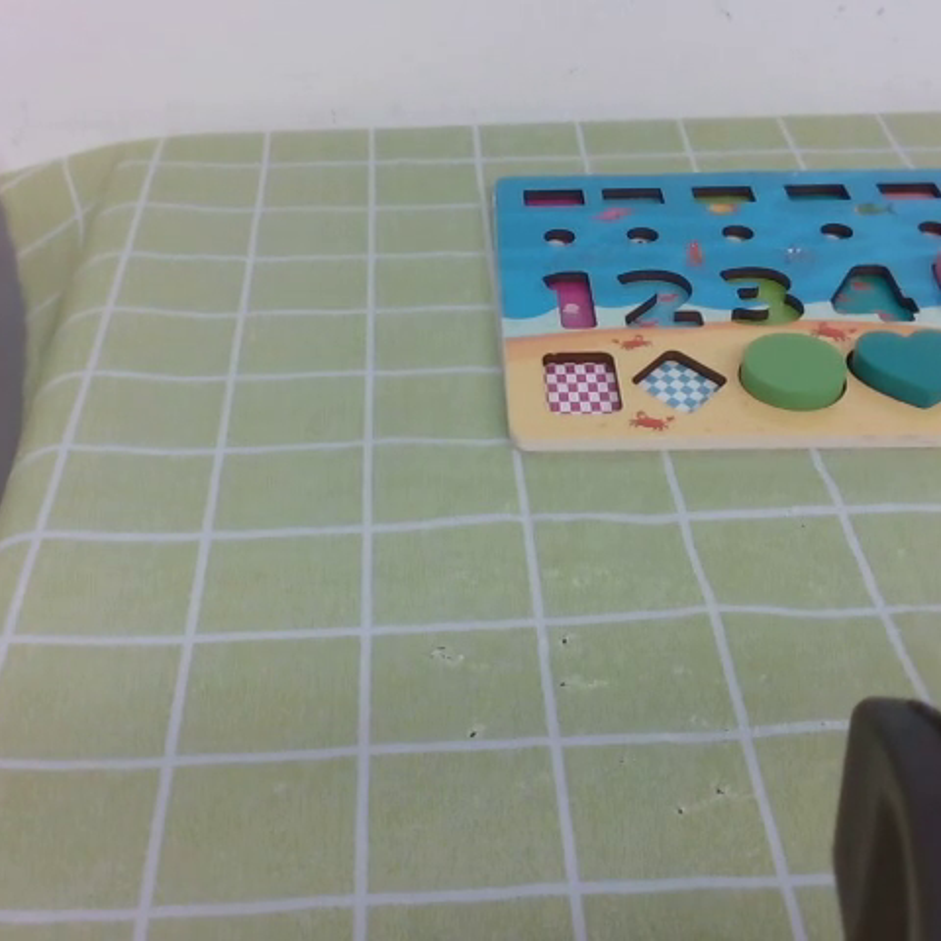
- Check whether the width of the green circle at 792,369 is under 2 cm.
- no
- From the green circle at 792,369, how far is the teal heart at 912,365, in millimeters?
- approximately 39 mm
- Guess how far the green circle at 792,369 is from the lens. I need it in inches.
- approximately 15.2 in
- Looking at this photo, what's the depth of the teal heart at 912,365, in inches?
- approximately 15.3 in
